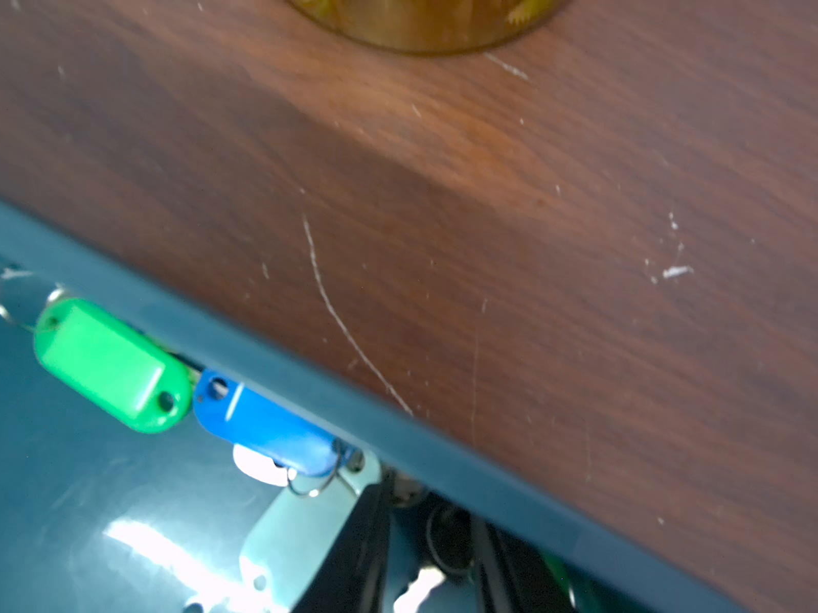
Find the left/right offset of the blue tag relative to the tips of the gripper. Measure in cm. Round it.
5 cm left
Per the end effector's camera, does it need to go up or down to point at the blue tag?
up
